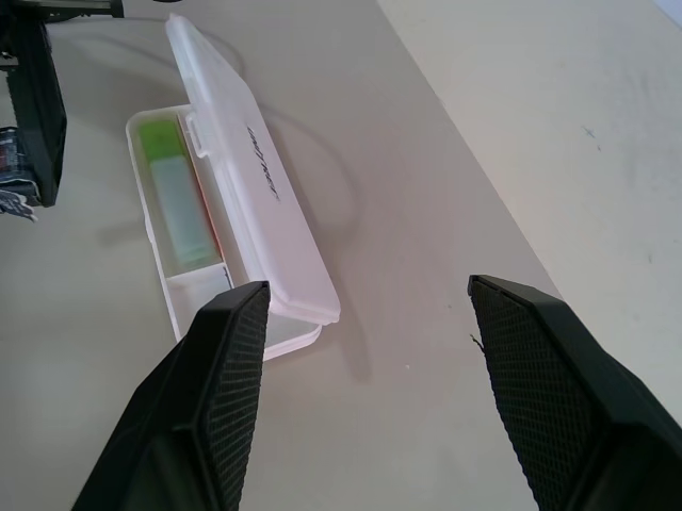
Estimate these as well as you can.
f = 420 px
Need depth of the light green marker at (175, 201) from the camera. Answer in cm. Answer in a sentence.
The light green marker at (175, 201) lies at roughly 29.3cm from the camera.
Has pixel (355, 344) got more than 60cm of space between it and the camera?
No.
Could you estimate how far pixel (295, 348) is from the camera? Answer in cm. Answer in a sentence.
From the lens, pixel (295, 348) is about 26.9cm away.
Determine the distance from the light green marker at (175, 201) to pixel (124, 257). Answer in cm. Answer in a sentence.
From the light green marker at (175, 201) to pixel (124, 257) it is 5.1cm.
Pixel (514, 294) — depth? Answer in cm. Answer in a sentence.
Relative to the camera, pixel (514, 294) sits at a depth of 8.3cm.
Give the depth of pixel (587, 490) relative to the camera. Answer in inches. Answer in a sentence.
Pixel (587, 490) is at a depth of 2.4in.
